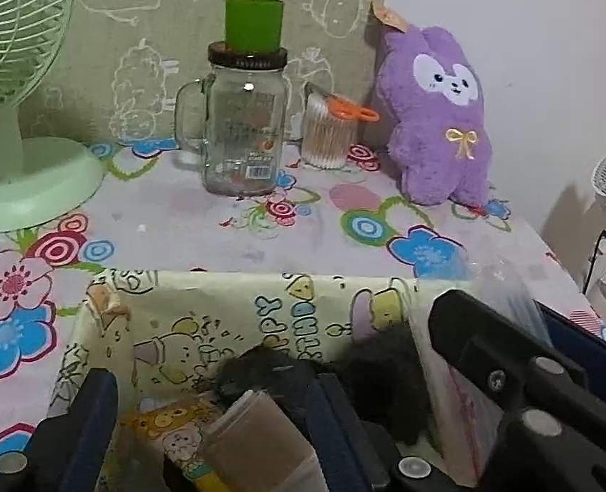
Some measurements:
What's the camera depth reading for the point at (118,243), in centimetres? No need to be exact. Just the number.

34

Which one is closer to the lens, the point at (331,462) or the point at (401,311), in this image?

point at (331,462)

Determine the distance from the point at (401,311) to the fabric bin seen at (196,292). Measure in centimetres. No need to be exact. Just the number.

9

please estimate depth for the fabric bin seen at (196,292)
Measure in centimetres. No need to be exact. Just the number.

18

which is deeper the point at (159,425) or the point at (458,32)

point at (458,32)

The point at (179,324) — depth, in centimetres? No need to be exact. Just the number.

19

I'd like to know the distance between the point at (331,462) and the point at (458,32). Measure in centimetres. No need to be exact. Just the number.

58

